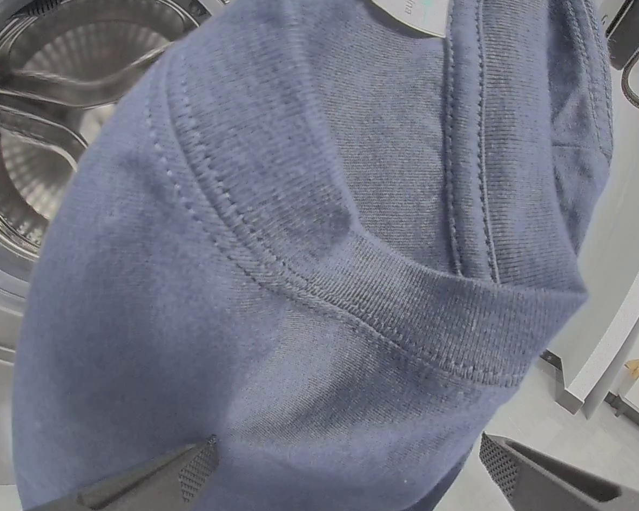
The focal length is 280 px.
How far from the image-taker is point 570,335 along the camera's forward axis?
1.679 meters

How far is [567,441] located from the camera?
2.571 feet

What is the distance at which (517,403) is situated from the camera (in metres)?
0.986

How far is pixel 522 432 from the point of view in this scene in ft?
2.525

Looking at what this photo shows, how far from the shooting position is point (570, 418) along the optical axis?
3.244 ft

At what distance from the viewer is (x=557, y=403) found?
3.676 ft

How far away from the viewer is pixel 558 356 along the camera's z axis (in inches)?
69.54
